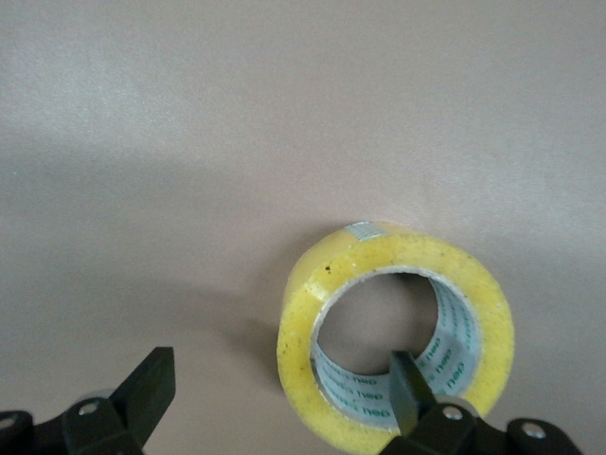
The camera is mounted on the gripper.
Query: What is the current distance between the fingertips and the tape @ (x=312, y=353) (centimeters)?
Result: 1.6 centimeters
